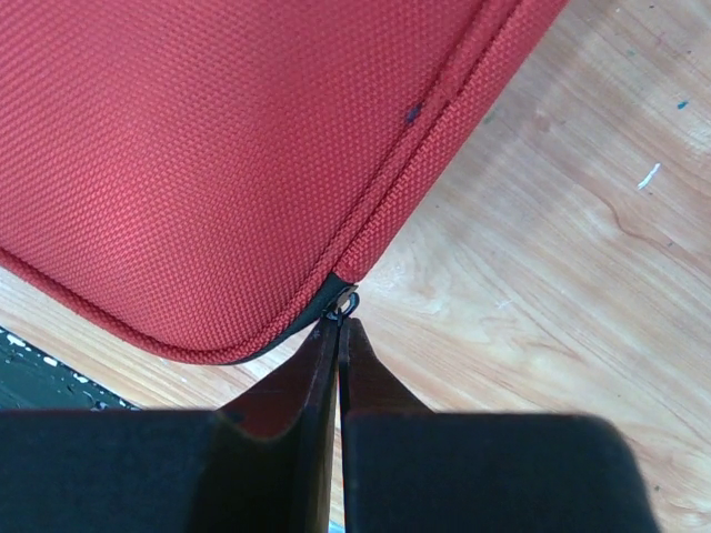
> Depth to pixel (97, 176), please. A rough figure will do. Reply in plain English.
Close to 12 centimetres.
> pixel (554, 438) vs pixel (21, 69), which is further away
Reply in plain English.
Pixel (21, 69) is farther.
> I'd like the distance from the camera to pixel (660, 355). A rough figure will do. Reply in plain English.
Around 23 centimetres.
